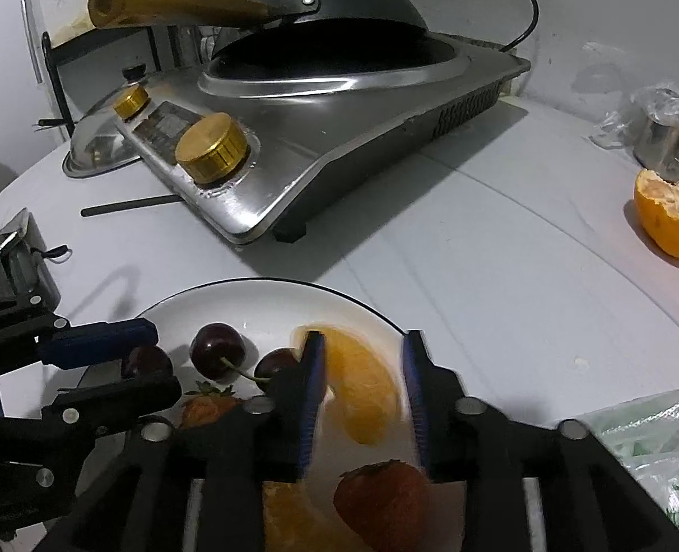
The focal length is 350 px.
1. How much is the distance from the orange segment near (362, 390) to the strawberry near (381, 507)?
5.2 cm
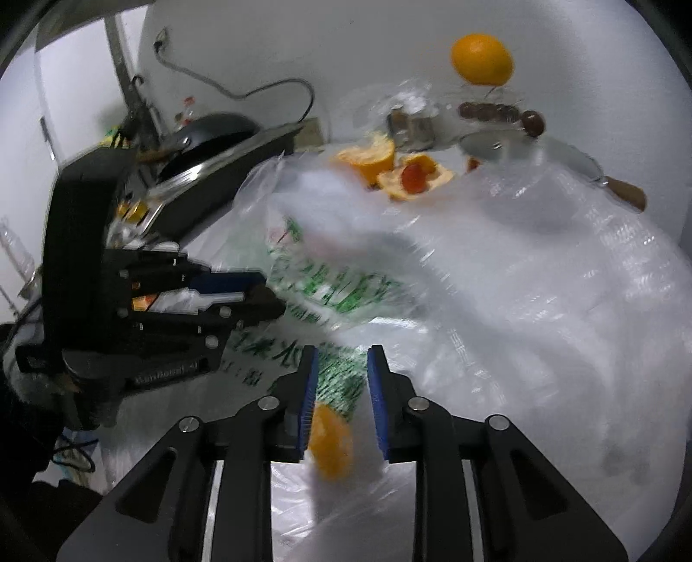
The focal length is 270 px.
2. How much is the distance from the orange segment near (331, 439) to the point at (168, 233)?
39.9 cm
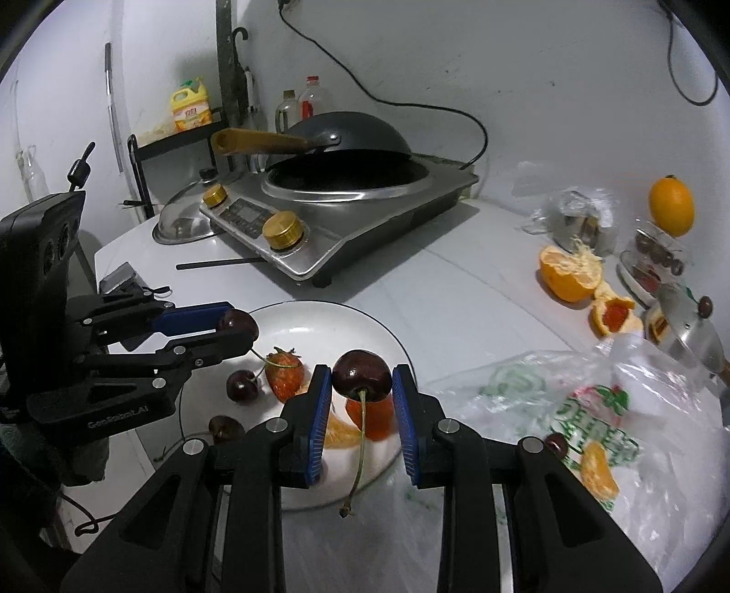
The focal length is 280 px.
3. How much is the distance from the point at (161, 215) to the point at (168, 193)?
60.5 cm
